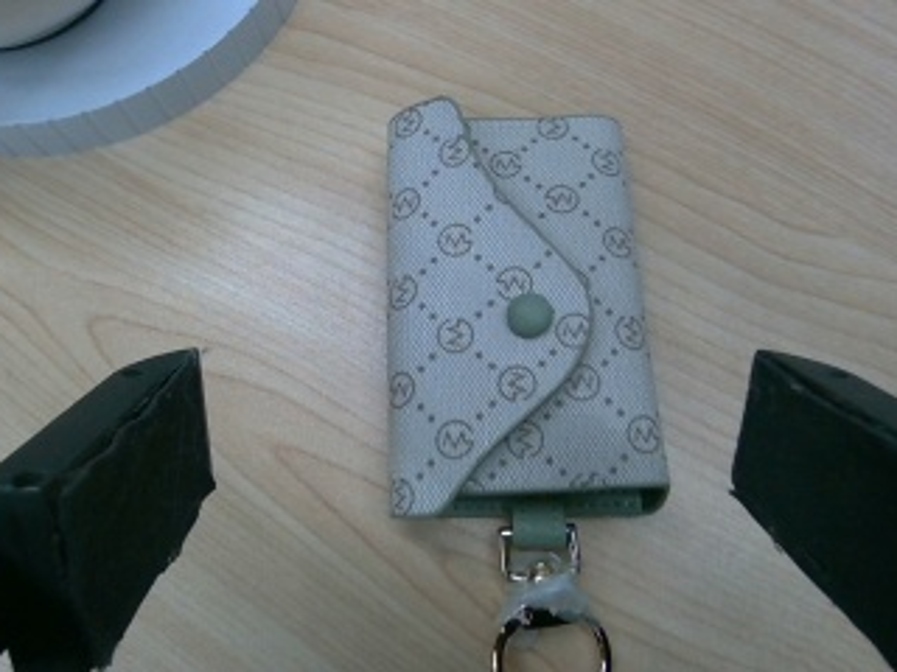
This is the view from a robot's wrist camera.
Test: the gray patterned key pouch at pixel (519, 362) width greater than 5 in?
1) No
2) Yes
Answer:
1
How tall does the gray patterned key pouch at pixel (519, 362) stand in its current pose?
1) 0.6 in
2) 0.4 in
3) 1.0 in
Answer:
3
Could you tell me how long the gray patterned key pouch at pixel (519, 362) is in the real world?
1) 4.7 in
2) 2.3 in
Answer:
1
